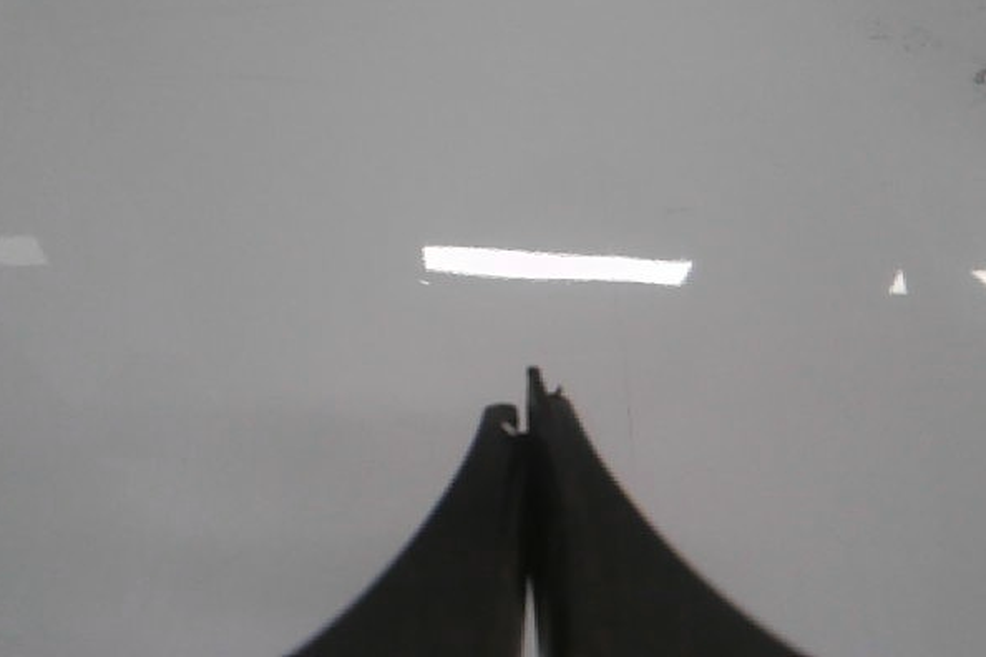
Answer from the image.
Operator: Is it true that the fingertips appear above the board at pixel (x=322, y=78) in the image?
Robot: no
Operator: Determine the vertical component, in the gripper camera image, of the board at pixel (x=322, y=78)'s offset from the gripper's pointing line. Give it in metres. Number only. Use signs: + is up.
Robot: +0.008
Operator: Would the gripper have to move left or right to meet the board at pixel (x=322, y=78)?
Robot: left
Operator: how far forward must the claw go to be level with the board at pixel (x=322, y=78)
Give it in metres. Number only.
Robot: 0.280
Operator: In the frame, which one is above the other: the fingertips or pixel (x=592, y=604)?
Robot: the fingertips
